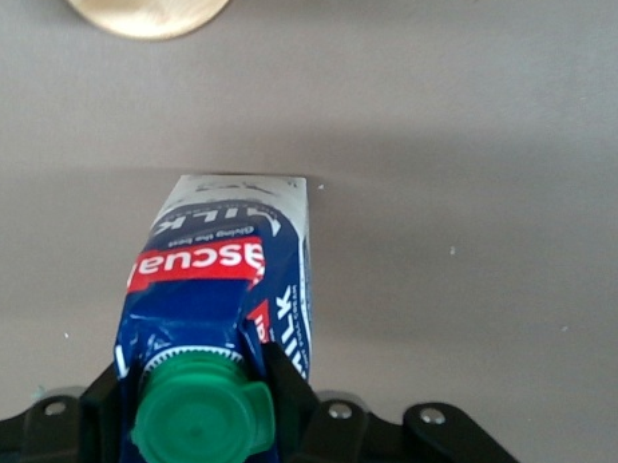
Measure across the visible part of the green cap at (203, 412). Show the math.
Real span ≈ 3.2 cm
Edge pixels: (140, 453), (253, 381)
Span in pixels = √((253 - 140)² + (453 - 381)²) = 134 px
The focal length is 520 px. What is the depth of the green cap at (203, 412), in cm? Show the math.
Depth = focal length · real span / span in pixels = 520 · 3.2 / 134 = 12.4 cm
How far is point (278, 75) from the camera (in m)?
0.333
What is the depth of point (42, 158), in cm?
34.6
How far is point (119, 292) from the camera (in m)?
0.362
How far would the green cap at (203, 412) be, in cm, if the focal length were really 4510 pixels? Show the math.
Depth = focal length · real span / span in pixels = 4510 · 3.2 / 134 = 107.7 cm
